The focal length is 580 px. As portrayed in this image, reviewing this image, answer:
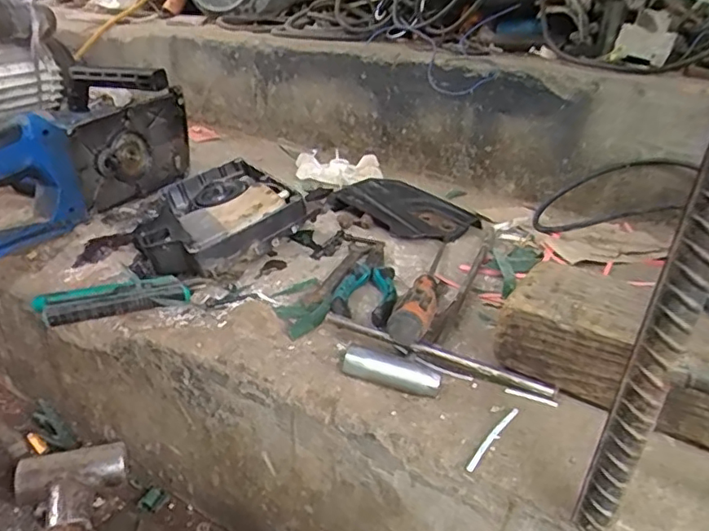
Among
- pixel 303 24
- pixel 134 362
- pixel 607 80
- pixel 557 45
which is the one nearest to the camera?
pixel 134 362

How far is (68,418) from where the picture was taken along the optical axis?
615mm

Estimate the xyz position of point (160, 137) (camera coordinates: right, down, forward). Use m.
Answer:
(-0.278, -0.184, 0.836)

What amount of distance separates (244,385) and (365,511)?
128mm

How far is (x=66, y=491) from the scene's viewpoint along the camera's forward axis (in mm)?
508

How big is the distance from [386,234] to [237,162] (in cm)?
22.8

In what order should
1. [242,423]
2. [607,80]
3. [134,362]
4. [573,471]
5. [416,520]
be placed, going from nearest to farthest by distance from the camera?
[573,471]
[416,520]
[242,423]
[134,362]
[607,80]

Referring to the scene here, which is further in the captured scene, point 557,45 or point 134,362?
point 557,45

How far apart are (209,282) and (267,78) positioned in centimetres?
60.3

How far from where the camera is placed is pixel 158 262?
57.9 cm

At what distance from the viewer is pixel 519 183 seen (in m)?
0.83

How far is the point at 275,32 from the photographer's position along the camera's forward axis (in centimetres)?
111.5

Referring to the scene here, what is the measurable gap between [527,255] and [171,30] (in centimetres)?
91.0

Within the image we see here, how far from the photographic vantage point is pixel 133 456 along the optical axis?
56.6cm

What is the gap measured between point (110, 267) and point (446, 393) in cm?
39.5

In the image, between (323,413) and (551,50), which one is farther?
(551,50)

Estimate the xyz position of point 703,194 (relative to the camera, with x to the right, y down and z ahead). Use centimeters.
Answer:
(13.6, -2.8, 22.7)

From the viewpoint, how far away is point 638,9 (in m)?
0.81

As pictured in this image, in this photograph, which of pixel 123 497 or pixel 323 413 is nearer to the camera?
pixel 323 413

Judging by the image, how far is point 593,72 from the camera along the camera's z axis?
0.77 metres

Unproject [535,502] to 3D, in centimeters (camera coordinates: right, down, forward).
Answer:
(10.6, 13.9, 34.1)

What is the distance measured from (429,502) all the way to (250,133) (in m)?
0.86

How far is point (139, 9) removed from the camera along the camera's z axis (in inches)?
55.36
